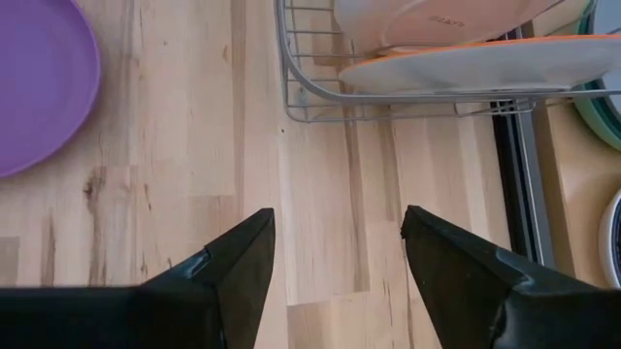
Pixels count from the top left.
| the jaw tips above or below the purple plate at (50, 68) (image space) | below |
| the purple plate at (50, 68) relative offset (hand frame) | left by 242 millimetres / up by 49 millimetres / forward by 196 millimetres |
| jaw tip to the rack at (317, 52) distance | 281 millimetres |
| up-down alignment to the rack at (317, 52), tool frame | up by 62 millimetres |
